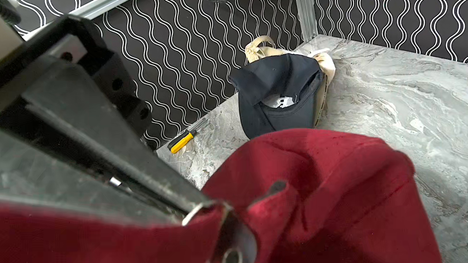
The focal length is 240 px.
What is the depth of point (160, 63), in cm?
71.8
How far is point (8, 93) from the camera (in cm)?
8.1
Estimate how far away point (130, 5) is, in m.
0.63
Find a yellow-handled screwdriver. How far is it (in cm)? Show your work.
Location: (181, 141)
Opposite edges: (170, 150), (205, 119)
Span in the image = √((205 - 170)² + (150 - 119)²) = 47 px
Actual span ≈ 13.8 cm
Distance = focal length · actual span / span in the image = 240 · 13.8 / 47 = 70.5 cm
